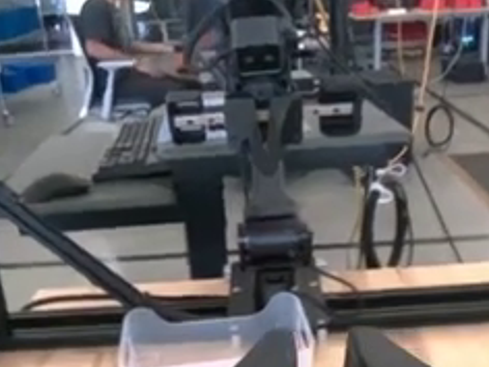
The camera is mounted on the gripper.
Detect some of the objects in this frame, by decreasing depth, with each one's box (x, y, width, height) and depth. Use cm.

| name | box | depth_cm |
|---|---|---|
| black keyboard | [93, 116, 77, 66] | 132.1 |
| black computer mouse | [21, 172, 70, 31] | 119.0 |

